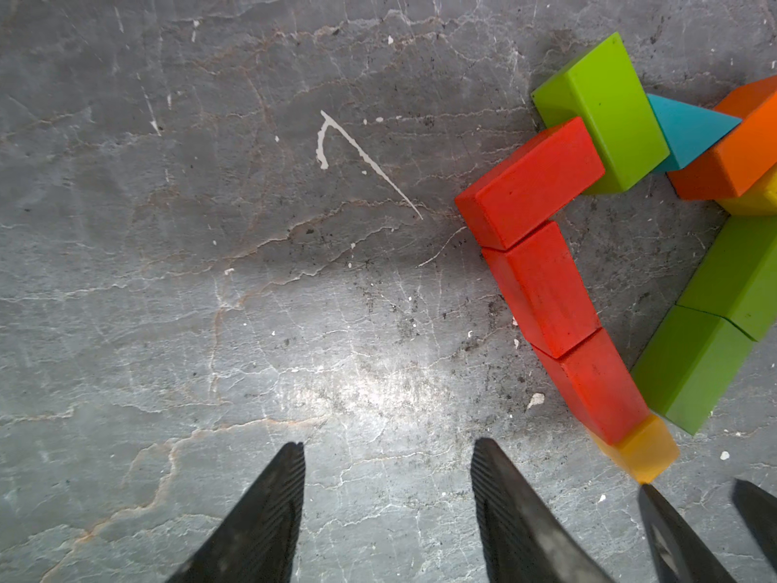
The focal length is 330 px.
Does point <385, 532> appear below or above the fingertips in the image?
In the image, point <385, 532> is below the fingertips.
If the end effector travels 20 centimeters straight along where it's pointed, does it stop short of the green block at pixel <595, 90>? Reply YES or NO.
NO
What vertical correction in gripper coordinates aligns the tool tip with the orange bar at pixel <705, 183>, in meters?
In the gripper frame, the vertical correction needed to align with the orange bar at pixel <705, 183> is 0.053 meters up.
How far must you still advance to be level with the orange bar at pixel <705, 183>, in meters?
It's 0.116 meters.
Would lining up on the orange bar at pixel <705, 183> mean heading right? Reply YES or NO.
YES
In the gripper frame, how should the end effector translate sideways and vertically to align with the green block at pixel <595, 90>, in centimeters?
It's 9.2 centimeters right and 9.4 centimeters up in the gripper's frame.
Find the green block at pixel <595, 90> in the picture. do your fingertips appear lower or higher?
The fingertips are lower in the picture.
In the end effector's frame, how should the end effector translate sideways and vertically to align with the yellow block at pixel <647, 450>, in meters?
Move 0.141 meters right and 0.069 meters down.
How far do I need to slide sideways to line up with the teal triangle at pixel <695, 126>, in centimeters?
14.7 centimeters right, roughly.
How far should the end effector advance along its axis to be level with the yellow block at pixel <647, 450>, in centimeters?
5.7 centimeters.
